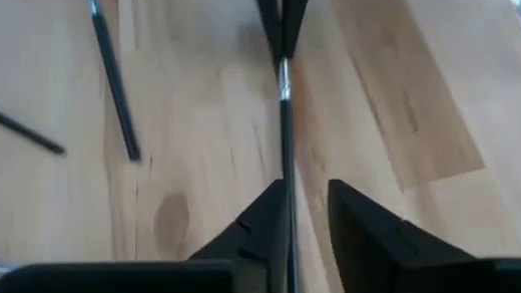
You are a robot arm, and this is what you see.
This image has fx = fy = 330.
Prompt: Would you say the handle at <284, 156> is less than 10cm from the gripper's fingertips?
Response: yes

